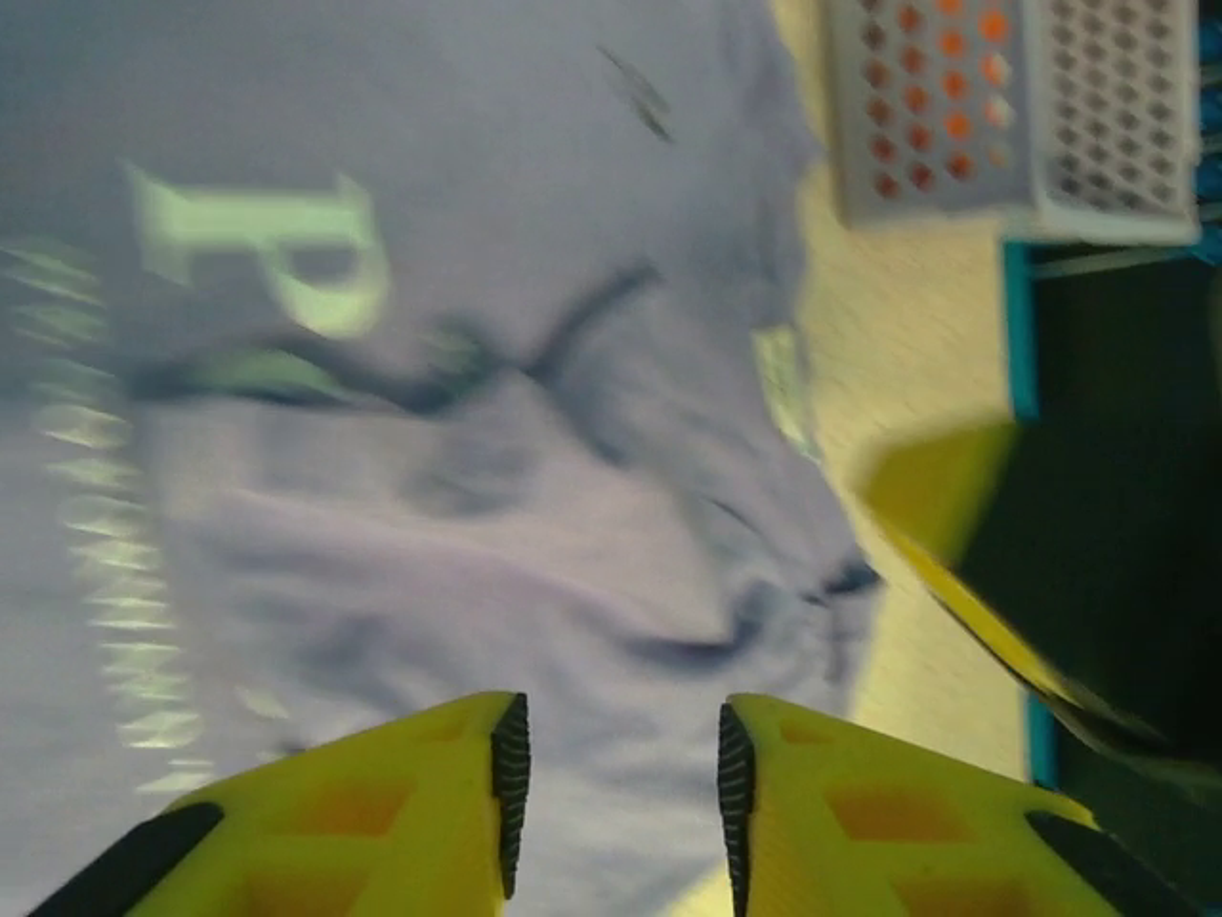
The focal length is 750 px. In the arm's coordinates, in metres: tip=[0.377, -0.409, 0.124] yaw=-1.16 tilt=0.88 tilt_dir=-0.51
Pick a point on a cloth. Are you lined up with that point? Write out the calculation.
Cloth: at (478, 478)
Going straight down, the gripper lands at: (301, 610)
Error right in the image ≈ 0.047 m
Error up in the image ≈ 0.031 m
Image right, in the arm's axes = (cos(yaw), sin(yaw)) = (cos(-1.16), sin(-1.16)) = (0.399, -0.917)
Image up, in the arm's axes = (-sin(yaw), cos(yaw)) = (0.917, 0.399)
Move = error right × image right + error up × image up = 0.047 × (0.399, -0.917) + 0.031 × (0.917, 0.399) = (0.047, -0.031) m
New position = tip + move = (0.377, -0.409) + (0.047, -0.031) = (0.424, -0.440) m
Length of the move = √(0.047² + (-0.031)²) = 0.056 m
Lined up (within 0.02 m)? 0.056 ≥ 0.02, so no
